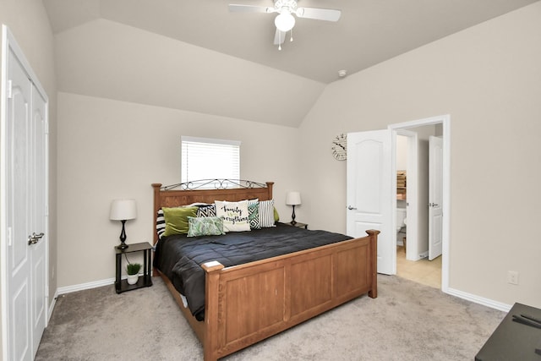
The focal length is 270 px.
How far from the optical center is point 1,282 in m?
1.27

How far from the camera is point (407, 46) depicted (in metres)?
3.33

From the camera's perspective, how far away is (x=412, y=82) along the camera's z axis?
11.4ft

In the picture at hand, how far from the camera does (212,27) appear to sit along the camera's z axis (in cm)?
281

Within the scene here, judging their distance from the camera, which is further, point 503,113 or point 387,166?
point 387,166

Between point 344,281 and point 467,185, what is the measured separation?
5.76ft

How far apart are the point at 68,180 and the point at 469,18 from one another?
4.75m

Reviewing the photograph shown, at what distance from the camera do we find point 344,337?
7.41ft

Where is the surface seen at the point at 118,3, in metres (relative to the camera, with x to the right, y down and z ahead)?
(-1.37, -1.60, 2.42)

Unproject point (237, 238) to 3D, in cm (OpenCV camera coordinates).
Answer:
(-39, 68, 314)

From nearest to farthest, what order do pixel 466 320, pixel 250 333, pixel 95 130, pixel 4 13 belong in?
pixel 4 13, pixel 250 333, pixel 466 320, pixel 95 130

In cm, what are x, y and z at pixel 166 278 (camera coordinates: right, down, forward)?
(-122, 115, 316)

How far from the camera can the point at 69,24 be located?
2.59 metres

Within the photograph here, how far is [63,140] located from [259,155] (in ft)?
9.05

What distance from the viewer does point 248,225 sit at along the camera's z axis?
3.71 meters

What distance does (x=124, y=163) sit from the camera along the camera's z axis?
349 cm

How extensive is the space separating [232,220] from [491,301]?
3053mm

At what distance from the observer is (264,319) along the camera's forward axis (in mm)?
2156

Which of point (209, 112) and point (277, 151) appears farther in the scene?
point (277, 151)

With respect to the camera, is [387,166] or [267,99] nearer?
[387,166]

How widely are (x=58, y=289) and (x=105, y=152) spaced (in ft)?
5.49

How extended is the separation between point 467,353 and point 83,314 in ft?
11.2

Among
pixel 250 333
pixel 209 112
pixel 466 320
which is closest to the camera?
pixel 250 333
